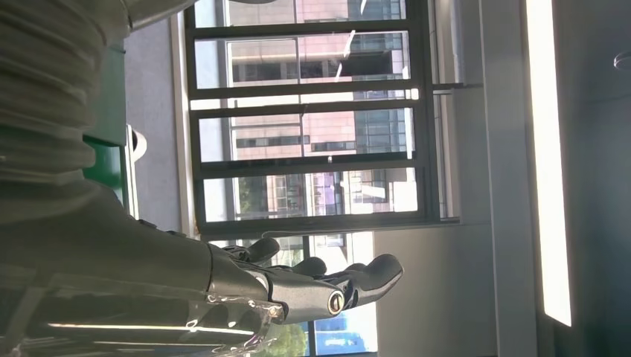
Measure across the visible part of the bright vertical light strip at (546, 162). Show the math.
Physical size ≈ 9.8 cm
Edge pixels: (535, 163), (561, 162)
Apparent size = √((561 − 535)² + (163 − 162)²) = 26 px
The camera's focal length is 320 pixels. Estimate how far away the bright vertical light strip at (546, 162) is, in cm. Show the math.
Depth = focal length × physical size / apparent size = 320 × 9.8 / 26 = 120.6 cm
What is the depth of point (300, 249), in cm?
214.4
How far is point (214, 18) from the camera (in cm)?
216.0
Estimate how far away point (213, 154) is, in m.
2.153
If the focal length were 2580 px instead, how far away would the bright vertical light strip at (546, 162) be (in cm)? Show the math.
Depth = focal length × physical size / apparent size = 2580 × 9.8 / 26 = 972.5 cm
